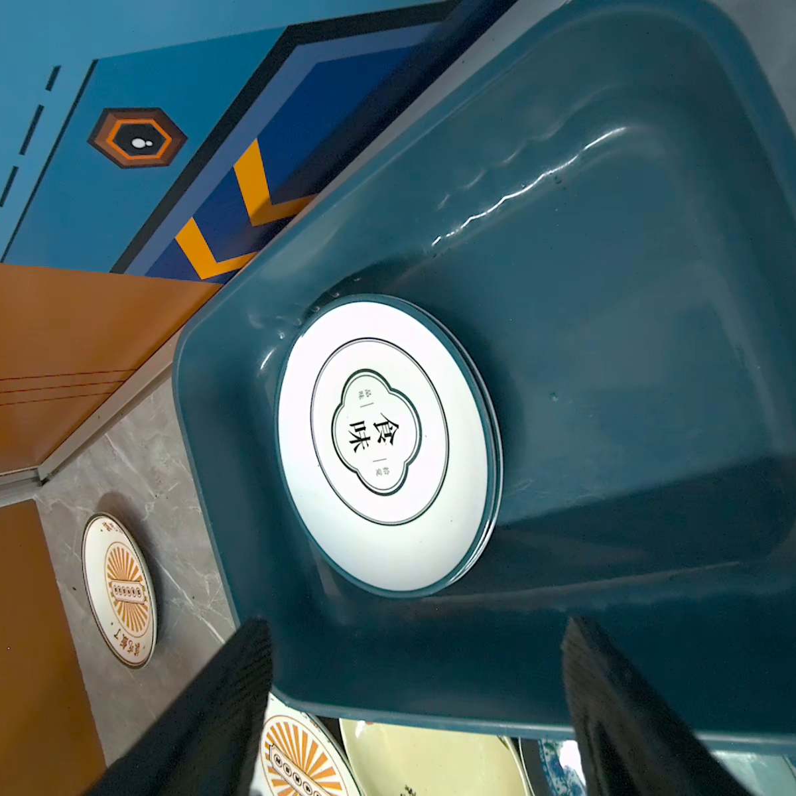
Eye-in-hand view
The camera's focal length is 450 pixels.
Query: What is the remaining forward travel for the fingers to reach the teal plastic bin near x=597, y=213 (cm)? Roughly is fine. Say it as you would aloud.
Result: seventeen centimetres
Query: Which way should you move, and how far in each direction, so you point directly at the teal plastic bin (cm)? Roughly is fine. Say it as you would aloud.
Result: right: nine centimetres, then up: six centimetres
